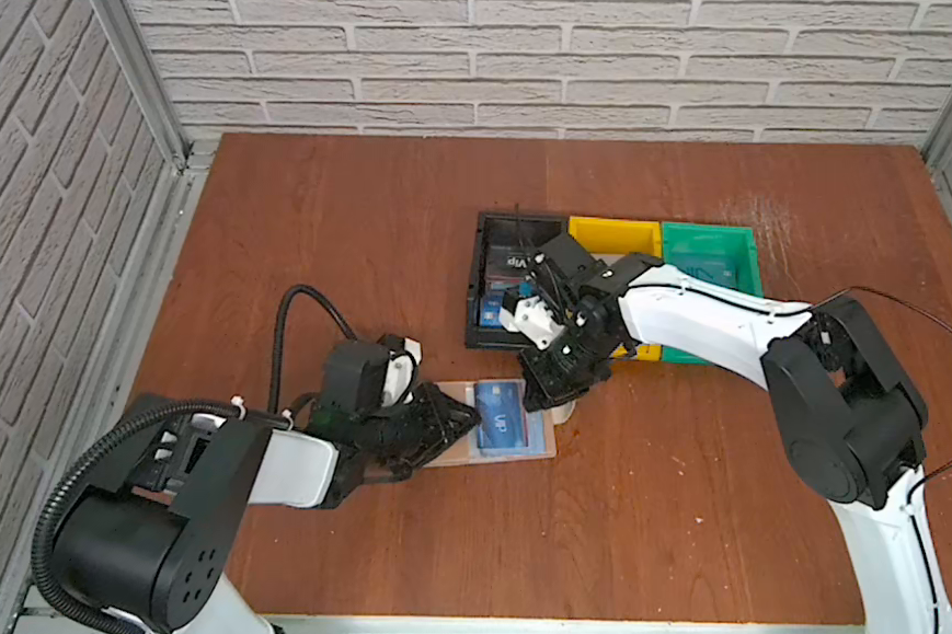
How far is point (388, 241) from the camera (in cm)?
113.4
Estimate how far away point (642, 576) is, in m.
0.84
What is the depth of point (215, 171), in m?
1.21
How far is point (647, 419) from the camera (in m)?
0.96
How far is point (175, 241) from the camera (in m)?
1.14
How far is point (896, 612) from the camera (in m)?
0.63
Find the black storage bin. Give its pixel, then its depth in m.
(504, 245), 1.096 m
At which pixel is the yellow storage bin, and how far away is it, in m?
(633, 237), 1.043 m
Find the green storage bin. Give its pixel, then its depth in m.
(721, 252), 1.186 m
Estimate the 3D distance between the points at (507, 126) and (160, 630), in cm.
88.0
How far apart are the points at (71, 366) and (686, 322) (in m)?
0.78
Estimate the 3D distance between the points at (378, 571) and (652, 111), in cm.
76.4
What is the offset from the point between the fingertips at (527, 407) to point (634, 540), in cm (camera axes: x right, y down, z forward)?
11.7, 12.5, -9.0
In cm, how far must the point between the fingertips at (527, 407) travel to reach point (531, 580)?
19.6
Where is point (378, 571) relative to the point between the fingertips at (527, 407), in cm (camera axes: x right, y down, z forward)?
-15.8, 14.7, -11.6
